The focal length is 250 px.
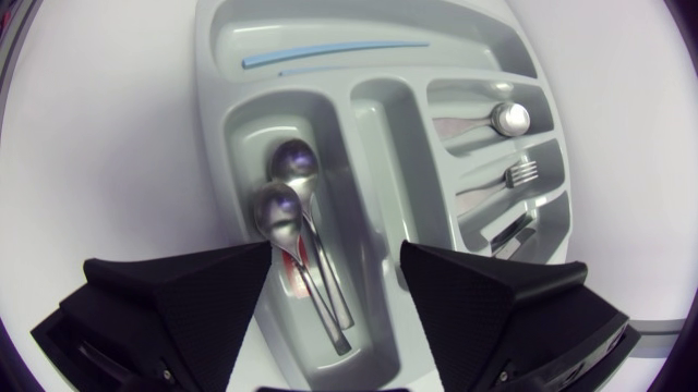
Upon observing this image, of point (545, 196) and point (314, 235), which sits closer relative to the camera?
point (314, 235)

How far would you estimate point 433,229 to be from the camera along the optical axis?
146 mm

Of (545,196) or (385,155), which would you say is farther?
(545,196)

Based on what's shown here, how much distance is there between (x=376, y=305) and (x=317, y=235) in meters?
0.055

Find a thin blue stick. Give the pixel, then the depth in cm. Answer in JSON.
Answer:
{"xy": [328, 50], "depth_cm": 16.5}

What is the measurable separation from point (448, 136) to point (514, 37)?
19.7cm

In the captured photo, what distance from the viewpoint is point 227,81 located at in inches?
4.27

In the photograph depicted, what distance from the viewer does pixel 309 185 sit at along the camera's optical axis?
13.4 cm

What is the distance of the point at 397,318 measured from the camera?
0.401ft

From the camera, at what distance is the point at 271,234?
121 millimetres

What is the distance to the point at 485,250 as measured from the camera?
0.471 ft

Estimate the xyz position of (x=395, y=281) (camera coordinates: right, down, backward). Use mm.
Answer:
(30, 52, -123)

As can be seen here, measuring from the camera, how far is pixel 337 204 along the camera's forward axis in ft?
0.467

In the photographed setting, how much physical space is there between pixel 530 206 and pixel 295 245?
0.238m

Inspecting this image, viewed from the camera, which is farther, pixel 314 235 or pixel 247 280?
pixel 314 235

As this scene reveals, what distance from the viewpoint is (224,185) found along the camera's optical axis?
10.6 centimetres

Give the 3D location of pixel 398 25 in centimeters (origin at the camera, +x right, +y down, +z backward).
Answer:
(5.5, -14.7, -19.1)

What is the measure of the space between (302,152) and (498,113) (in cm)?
23.0
